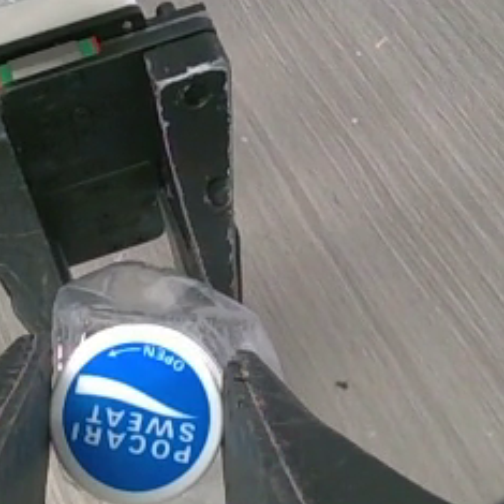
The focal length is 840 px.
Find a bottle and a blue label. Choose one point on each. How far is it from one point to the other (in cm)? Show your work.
Bottle: pixel (144, 337), depth ≈ 13.5 cm
Blue label: pixel (136, 410), depth ≈ 13.3 cm
Offset across the image ≈ 1.1 cm
Depth offset = 13.5 − 13.3 = 0.2 cm
Total distance = √(offset across the image² + depth offset²) = √(1.1² + 0.2²) = 1.1 cm
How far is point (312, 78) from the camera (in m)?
0.575
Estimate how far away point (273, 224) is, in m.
0.532
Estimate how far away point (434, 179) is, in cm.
52.4
